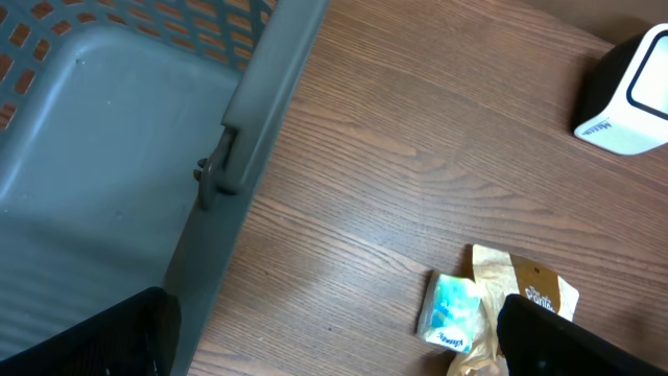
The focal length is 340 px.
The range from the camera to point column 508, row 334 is 9cm.
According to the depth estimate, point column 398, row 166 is 40cm from the camera.
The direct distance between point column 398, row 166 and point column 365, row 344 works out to 20cm.
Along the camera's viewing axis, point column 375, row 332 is 37cm out.
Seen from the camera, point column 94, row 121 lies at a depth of 34cm.
